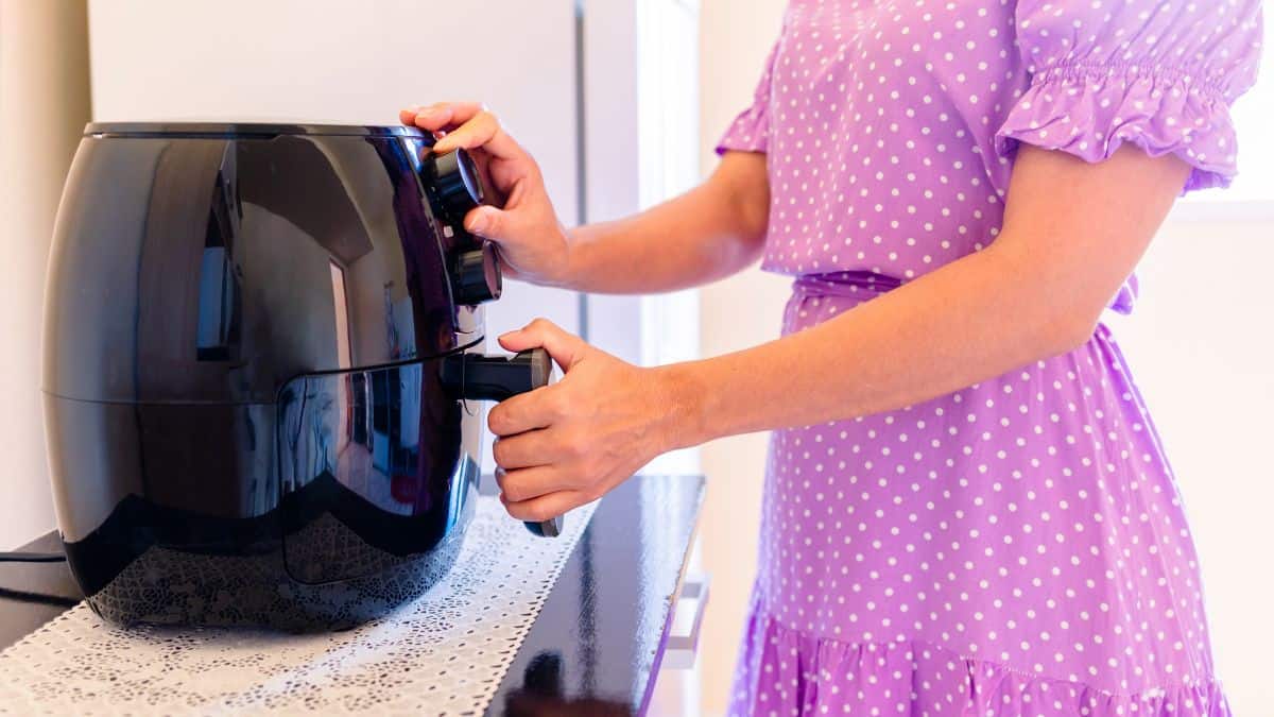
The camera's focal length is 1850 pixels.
**Question:** How much distance separates the camera from the black air fryer in centimeters? Answer in a sentence.
**Answer:** The depth of the black air fryer is 109.2 centimeters.

**Question:** Does the black air fryer fit in 14 centimeters of space side to side? True or false?
**Answer:** false

